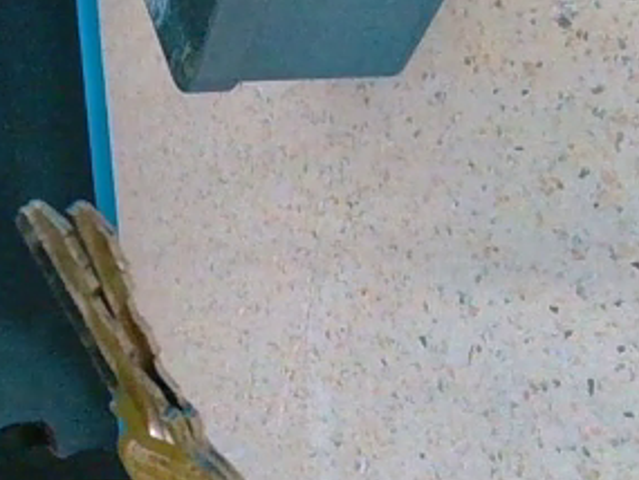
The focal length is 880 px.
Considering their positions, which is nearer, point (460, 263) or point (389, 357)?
point (460, 263)

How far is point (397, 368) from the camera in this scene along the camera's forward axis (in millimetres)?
312

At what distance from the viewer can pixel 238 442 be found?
45.5 cm

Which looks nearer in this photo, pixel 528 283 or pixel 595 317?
pixel 595 317

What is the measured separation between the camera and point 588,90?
22.3cm

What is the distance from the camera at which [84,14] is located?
2.370 ft

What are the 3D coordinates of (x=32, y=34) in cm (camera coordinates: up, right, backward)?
(17.2, -23.9, -70.9)

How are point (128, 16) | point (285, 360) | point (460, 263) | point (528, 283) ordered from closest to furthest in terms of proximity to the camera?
point (528, 283), point (460, 263), point (285, 360), point (128, 16)

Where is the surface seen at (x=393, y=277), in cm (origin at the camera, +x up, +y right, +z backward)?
(-1.3, 2.5, -30.9)

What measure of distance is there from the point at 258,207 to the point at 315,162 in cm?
6.0

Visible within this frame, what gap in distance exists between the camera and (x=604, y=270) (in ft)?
0.734

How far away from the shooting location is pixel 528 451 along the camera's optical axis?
0.835ft

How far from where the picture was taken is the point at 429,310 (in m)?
0.292

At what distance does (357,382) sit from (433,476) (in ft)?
0.170

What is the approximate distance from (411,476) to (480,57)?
0.145 m

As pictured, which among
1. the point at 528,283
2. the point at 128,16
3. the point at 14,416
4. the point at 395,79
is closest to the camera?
the point at 528,283

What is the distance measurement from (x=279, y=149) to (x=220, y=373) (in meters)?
0.147

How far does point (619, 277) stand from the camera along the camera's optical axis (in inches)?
8.65

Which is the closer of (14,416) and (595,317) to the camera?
(595,317)

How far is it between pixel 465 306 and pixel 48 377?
0.524 m

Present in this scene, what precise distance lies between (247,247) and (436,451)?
0.160 metres

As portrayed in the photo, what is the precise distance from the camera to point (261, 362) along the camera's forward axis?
0.420 metres

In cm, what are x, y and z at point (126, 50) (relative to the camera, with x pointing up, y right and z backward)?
(12.5, -12.8, -57.0)
